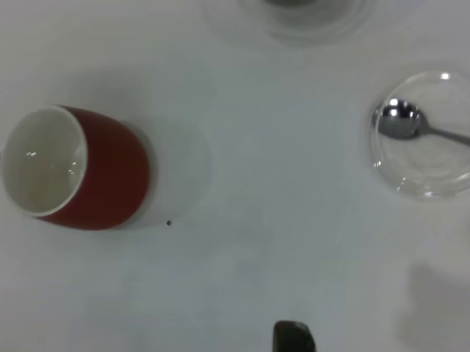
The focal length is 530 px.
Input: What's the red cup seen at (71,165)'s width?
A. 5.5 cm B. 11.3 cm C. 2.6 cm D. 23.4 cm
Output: B.
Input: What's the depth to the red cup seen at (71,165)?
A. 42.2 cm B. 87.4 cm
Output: A.
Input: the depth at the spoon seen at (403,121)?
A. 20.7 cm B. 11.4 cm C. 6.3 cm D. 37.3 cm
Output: D.
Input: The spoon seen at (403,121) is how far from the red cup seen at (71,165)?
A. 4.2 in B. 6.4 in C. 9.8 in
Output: C.
